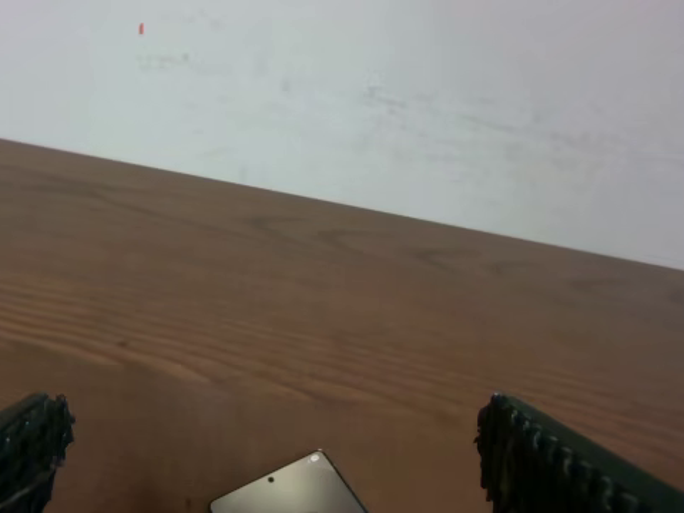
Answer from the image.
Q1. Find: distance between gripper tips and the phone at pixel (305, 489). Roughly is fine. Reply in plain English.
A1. From the fingertips, the distance to the phone at pixel (305, 489) comes to 0.19 meters.

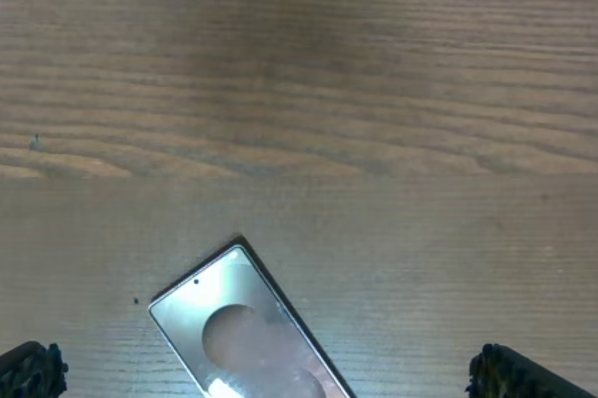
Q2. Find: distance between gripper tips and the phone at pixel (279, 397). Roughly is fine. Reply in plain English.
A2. From the fingertips, the distance to the phone at pixel (279, 397) comes to 0.23 meters.

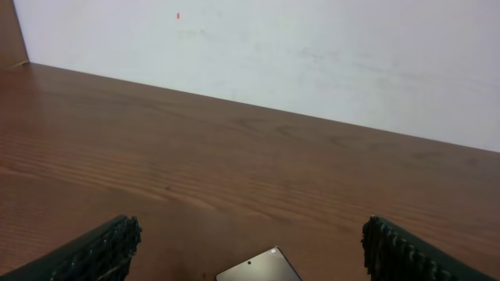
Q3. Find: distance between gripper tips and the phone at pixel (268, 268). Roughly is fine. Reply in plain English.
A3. From the fingertips, the distance to the phone at pixel (268, 268) comes to 0.19 meters.

